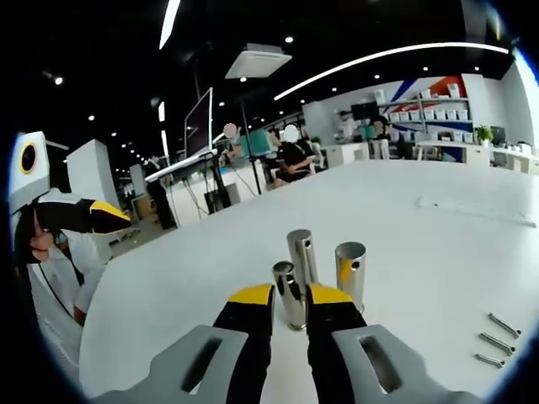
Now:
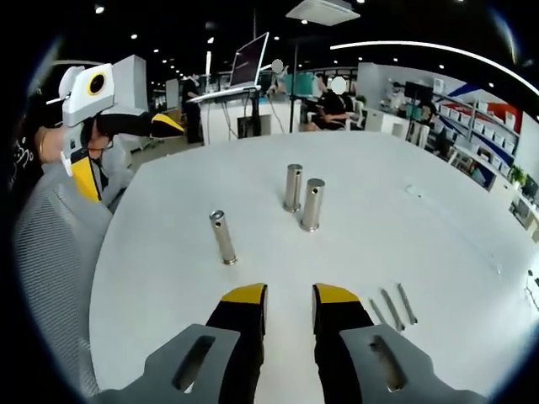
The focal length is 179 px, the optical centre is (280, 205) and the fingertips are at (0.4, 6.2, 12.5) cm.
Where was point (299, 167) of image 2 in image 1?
[306, 235]
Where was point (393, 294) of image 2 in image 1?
[489, 328]
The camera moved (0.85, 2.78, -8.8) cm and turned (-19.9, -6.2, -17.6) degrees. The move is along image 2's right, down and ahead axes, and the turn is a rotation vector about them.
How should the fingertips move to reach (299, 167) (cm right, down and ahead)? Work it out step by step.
Same point in image 1: (306, 235)
Lens distortion: small
With the camera's turn undone = (306, 235) rotated by (19.9, 6.2, 17.6) degrees = (325, 183)
Shift in x = 325 − 299 = 26 px
Pixels from centre = 325 − 280 = 45 px
Depth = (focal length × move right − pixels from centre × move ahead) / shift = (179 × 0.85 − 45 × (-8.8)) / 26 = (152.15 − (-396)) / 26 = 548.15 / 26 = 21.1 cm
Right of the camera = (x − centre x) × depth / focal length = (299 − 280) × 21.1 / 179 = 2.2 cm
Down from the camera = (y − centre y) × depth / focal length = (167 − 205) × 21.1 / 179 = -4.5 cm
From the fingertips = (right, down, depth) − fingertips = (2.2, -4.5, 21.1) − (0.4, 6.2, 12.5) = (1.8, -10.7, 8.6) cm
Between the fingers? no
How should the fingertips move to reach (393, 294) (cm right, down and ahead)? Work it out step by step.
Same point in image 1: (489, 328)
Lens distortion: too large to triangulate
Depth by eye ≈ 14.1 cm
Right of the camera ≈ 11.7 cm
Down from the camera ≈ 9.2 cm
From the fingertips = (right, down, depth) − fingertips = (11.7, 9.2, 14.1) − (0.4, 6.2, 12.5) = (11.3, 3.0, 1.6) cm
Between the fingers? no
